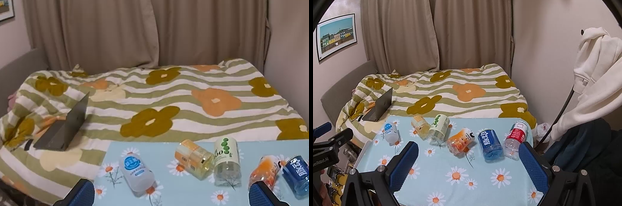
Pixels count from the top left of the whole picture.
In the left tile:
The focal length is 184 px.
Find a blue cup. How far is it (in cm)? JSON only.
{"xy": [299, 176], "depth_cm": 34.1}
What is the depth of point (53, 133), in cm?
87.8
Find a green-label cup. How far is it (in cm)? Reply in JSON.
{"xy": [227, 161], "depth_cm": 38.9}
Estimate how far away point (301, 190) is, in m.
0.332
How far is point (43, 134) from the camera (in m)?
0.867
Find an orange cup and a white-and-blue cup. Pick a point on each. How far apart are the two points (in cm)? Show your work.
Orange cup: pixel (264, 173), depth ~ 35.4 cm
White-and-blue cup: pixel (136, 173), depth ~ 37.7 cm
Difference in the image plane ~ 27.6 cm
Depth difference = 37.7 - 35.4 = 2.3 cm
Total distance = sqrt(difference in the image plane**2 + depth difference**2) = sqrt(27.6**2 + 2.3**2) = 27.7 cm
